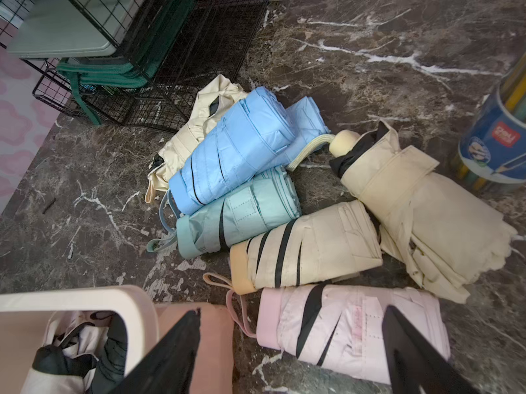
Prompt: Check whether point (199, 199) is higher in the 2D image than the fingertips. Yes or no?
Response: Yes.

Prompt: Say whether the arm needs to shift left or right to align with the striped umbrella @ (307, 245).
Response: right

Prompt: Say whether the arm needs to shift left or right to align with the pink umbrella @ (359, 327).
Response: right

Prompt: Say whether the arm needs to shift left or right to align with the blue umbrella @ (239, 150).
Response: left

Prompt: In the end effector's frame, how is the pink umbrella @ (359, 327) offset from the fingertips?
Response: The TCP reaches the pink umbrella @ (359, 327) after a tool-frame translation of 59 mm right, 78 mm down and 54 mm forward.

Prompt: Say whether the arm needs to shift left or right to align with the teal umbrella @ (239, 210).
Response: left

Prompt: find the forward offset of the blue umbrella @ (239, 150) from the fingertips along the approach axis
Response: The blue umbrella @ (239, 150): 168 mm.

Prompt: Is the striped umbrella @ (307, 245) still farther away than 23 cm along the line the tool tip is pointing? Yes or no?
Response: No.

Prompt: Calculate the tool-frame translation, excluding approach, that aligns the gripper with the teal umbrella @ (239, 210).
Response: Aligning the claw with the teal umbrella @ (239, 210) in gripper coordinates takes 51 mm left and 35 mm down.

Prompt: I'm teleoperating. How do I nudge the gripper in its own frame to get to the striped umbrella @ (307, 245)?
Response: Move 21 mm right, 44 mm down and 108 mm forward.

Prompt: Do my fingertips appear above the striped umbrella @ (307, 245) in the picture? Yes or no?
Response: No.

